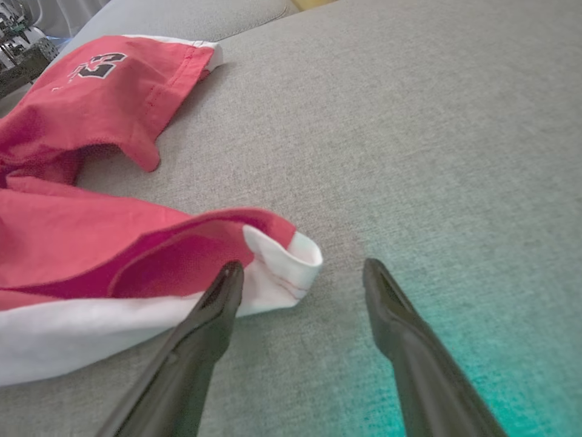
- estimated depth of the spot at pixel (71, 385) (cm): 11
- estimated depth of the spot at pixel (234, 45) (cm): 27
- estimated depth of the spot at pixel (416, 192) (cm): 12
- estimated depth of the spot at pixel (287, 368) (cm): 10
- estimated depth of the spot at pixel (507, 197) (cm): 11
- estimated depth of the spot at pixel (255, 59) (cm): 24
- Euclidean distance the spot at pixel (416, 192) to the spot at pixel (287, 368) (cm): 8
